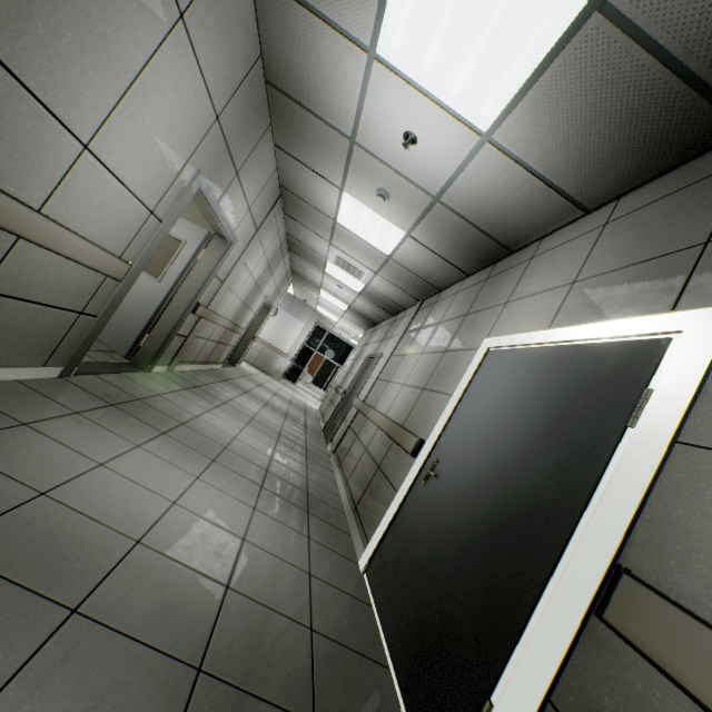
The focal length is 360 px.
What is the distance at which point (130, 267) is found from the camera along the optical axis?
304cm

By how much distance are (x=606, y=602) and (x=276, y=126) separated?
4.73m

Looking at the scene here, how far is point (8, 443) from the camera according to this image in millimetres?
1910

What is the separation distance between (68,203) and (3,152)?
1.62 feet

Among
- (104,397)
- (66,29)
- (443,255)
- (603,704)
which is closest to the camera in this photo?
(603,704)

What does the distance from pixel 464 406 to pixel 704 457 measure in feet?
5.52

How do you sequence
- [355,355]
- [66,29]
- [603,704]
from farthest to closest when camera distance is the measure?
[355,355]
[66,29]
[603,704]

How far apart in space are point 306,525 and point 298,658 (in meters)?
1.42

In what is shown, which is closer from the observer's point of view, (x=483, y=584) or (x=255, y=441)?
(x=483, y=584)

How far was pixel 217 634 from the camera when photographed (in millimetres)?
1522

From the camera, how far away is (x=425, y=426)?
10.9 ft

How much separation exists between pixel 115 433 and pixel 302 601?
1.83 m

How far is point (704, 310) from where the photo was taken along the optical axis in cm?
142

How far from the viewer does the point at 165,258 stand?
5.87m

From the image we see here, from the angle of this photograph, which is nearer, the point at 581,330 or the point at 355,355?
the point at 581,330

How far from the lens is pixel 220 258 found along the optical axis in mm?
4902

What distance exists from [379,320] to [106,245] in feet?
25.4

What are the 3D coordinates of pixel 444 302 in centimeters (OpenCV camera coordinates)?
(129, -79, 521)

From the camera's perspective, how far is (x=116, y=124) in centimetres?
218

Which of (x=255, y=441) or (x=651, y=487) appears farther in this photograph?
(x=255, y=441)

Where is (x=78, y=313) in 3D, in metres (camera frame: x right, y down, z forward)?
(-2.22, -0.34, 2.85)

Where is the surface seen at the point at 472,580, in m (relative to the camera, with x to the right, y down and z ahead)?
(0.57, 1.10, 1.75)

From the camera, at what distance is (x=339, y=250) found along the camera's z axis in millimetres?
6492
